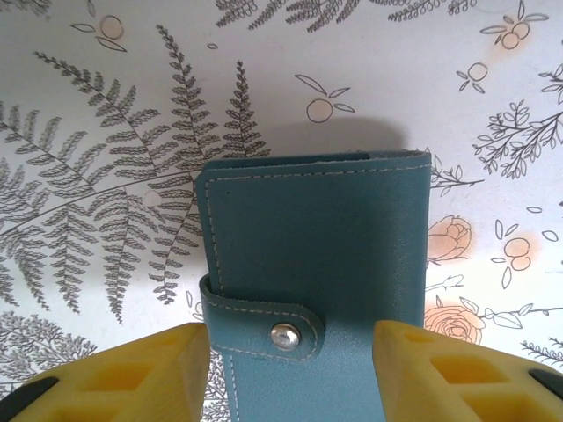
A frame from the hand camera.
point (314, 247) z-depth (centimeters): 10.2
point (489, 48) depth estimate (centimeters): 10.8
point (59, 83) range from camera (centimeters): 11.7
